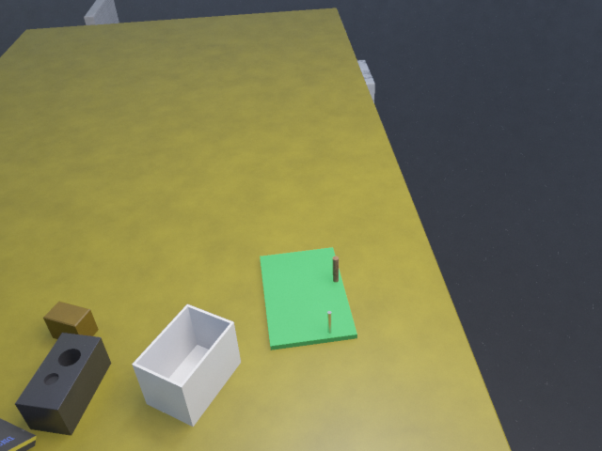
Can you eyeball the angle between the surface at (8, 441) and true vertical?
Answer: 59 degrees.
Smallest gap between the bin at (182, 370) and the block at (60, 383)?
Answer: 0.072 m.
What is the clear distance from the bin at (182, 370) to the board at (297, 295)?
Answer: 0.042 m.
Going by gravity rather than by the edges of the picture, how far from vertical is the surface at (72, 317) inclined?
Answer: 90 degrees.
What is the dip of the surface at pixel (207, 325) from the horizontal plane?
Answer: 90 degrees.
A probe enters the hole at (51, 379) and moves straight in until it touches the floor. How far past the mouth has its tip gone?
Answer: 0.006 m.
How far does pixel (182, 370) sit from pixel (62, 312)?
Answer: 0.186 m.
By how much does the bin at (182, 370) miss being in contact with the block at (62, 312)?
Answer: 0.136 m.
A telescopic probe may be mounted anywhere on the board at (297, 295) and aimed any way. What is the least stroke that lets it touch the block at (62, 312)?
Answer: 0.236 m.
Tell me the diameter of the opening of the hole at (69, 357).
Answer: 0.027 m.
